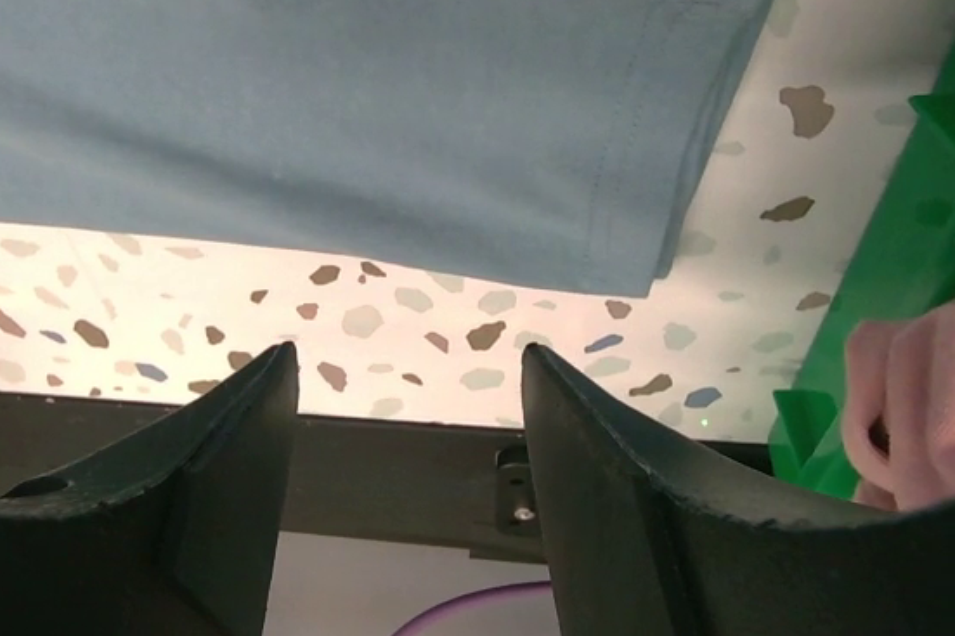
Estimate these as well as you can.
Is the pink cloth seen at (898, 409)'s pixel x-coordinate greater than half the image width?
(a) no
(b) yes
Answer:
b
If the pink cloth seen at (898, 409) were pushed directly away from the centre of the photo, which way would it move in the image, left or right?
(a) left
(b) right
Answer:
b
